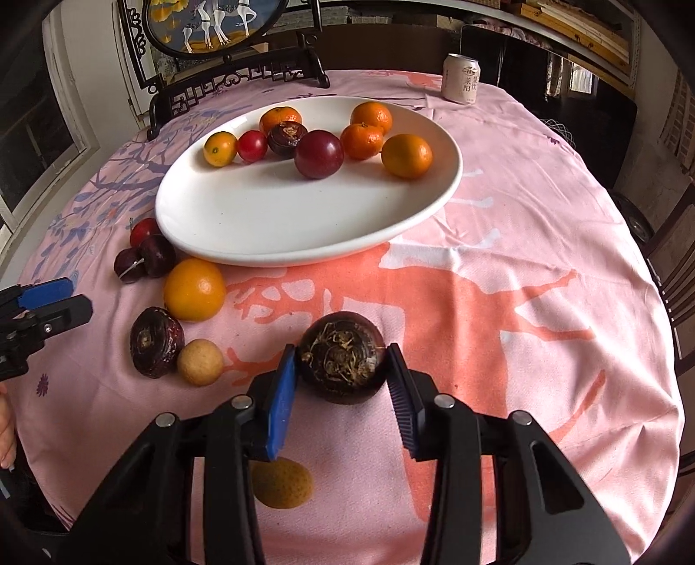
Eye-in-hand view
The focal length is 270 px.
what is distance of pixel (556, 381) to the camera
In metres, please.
0.104 metres.

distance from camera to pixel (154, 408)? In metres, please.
0.111 metres.

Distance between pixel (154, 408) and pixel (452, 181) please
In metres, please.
0.225 metres.

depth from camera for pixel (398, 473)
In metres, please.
0.094 metres.

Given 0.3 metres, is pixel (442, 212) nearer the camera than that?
Yep.

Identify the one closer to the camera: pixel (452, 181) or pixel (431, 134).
Pixel (452, 181).

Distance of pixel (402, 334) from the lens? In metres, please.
0.133 metres.

